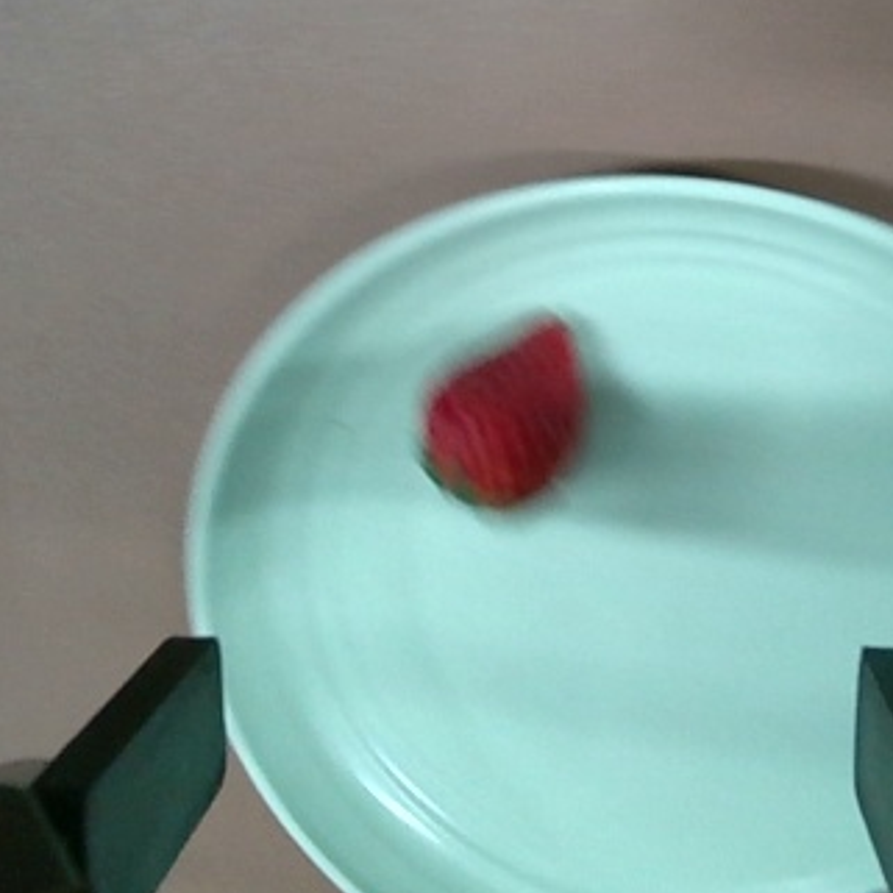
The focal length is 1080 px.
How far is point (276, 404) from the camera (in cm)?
21.8
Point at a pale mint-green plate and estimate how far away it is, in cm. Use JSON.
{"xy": [554, 733], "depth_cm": 24.9}
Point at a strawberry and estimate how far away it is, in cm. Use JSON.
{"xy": [504, 421], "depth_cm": 19.9}
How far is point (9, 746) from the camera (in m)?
0.29
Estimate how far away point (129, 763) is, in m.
0.12
